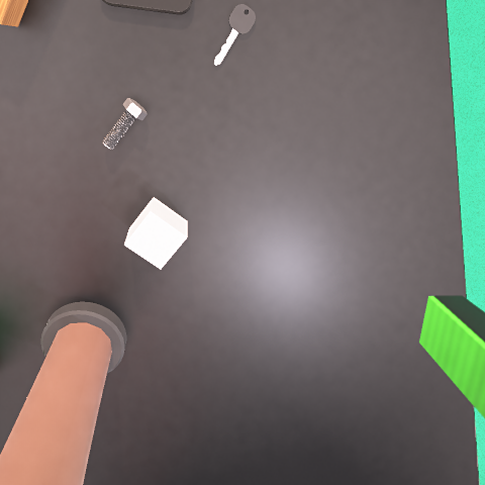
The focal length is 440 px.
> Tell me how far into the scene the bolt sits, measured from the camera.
approx. 38.2 centimeters
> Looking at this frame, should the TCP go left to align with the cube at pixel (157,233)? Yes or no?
yes
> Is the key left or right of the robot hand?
right
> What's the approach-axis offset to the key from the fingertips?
approx. 31.4 centimeters
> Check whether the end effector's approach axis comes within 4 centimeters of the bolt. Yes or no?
no
